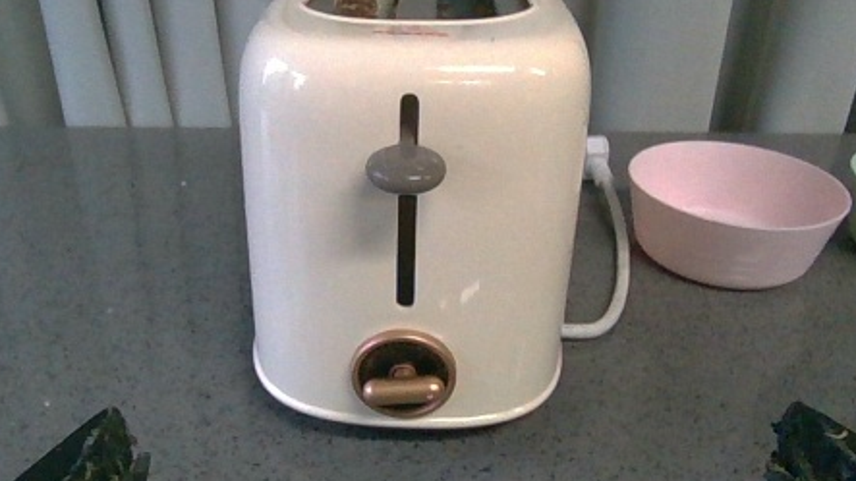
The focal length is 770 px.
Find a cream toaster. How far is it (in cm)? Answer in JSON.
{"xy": [416, 138], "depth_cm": 24.4}
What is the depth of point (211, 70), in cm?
60.8
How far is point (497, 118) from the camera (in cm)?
24.6
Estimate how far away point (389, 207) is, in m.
0.256
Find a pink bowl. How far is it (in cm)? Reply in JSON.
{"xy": [715, 242], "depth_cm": 39.3}
